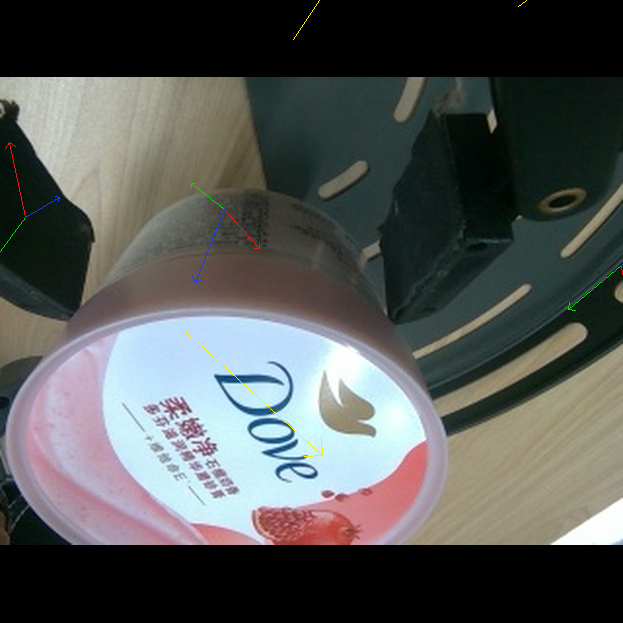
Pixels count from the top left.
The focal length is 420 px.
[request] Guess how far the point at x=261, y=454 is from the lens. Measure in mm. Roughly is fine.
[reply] The distance from the camera to the point at x=261, y=454 is 79 mm.
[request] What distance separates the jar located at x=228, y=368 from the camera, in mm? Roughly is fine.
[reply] Seen from the camera, the jar located at x=228, y=368 lies at a depth of 67 mm.
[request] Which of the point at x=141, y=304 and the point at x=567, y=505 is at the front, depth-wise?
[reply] The nearer to the camera, of the point at x=141, y=304 and the point at x=567, y=505, is the point at x=141, y=304.
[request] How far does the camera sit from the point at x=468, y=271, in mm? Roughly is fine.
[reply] The point at x=468, y=271 appears at a camera distance of 76 mm.
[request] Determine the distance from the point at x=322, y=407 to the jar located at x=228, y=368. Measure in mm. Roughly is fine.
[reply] As the crow flies, the point at x=322, y=407 to the jar located at x=228, y=368 is 18 mm.
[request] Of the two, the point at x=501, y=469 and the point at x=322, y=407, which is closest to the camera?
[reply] Of the point at x=501, y=469 and the point at x=322, y=407, the camera is closer to the point at x=322, y=407.
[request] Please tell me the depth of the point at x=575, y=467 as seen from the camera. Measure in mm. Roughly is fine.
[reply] Looking through the camera, the point at x=575, y=467 is about 361 mm away.
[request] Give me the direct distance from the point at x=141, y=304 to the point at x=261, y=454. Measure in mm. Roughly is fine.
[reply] The point at x=141, y=304 and the point at x=261, y=454 are 36 mm apart.
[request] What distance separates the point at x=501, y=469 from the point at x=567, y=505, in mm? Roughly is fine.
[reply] distance from the point at x=501, y=469 to the point at x=567, y=505 is roughly 98 mm
